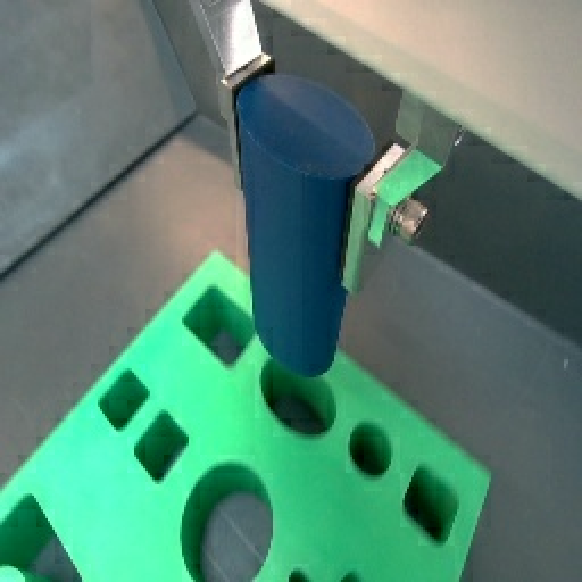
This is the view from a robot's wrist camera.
Depth estimate for the peg at column 298, row 217, please. (in cm) Format: JSON
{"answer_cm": 12}
Depth estimate for the spot at pixel column 114, row 480, please. (in cm) Format: JSON
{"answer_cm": 21}
Depth estimate for the spot at pixel column 567, row 221, please. (in cm) Format: JSON
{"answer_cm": 26}
Depth estimate for the spot at pixel column 42, row 373, please. (in cm) Format: JSON
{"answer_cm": 30}
Depth estimate for the spot at pixel column 458, row 555, please. (in cm) Format: JSON
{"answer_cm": 19}
Depth estimate for the spot at pixel column 483, row 367, please. (in cm) Format: JSON
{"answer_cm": 30}
